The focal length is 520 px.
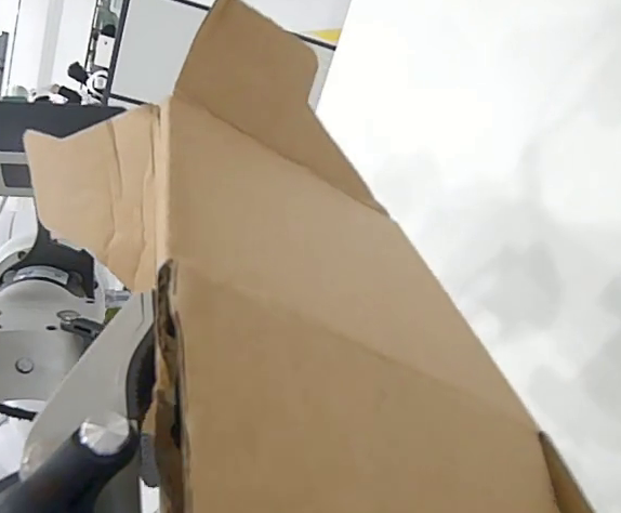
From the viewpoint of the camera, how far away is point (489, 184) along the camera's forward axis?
0.341 m

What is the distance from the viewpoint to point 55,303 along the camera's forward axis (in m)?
0.238

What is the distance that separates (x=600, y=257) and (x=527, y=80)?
0.119 metres

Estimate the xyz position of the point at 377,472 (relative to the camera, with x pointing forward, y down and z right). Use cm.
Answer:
(8.0, 3.2, 1.0)

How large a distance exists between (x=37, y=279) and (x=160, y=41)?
1.427m

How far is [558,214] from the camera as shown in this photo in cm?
29.2

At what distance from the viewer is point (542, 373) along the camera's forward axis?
0.282 m

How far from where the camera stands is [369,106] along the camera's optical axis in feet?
1.610

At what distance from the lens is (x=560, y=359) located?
27.5cm

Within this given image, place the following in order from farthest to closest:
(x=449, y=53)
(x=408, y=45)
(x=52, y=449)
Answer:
(x=408, y=45), (x=449, y=53), (x=52, y=449)

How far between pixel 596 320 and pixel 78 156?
23.6 centimetres

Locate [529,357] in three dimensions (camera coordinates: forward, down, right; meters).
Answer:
(0.291, 0.052, 0.111)

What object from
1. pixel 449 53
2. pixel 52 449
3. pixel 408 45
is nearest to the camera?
pixel 52 449

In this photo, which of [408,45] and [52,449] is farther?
[408,45]

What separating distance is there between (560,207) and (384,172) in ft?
0.581

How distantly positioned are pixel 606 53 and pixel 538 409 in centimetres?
17.7

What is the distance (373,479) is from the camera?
0.079 meters

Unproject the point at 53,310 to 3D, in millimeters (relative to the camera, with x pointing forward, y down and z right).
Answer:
(230, 25, -124)

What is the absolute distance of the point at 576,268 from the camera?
0.911 feet

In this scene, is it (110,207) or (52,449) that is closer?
(52,449)

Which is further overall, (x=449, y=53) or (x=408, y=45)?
(x=408, y=45)

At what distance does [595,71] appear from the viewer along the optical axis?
11.30 inches

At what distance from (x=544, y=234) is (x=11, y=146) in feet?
0.873
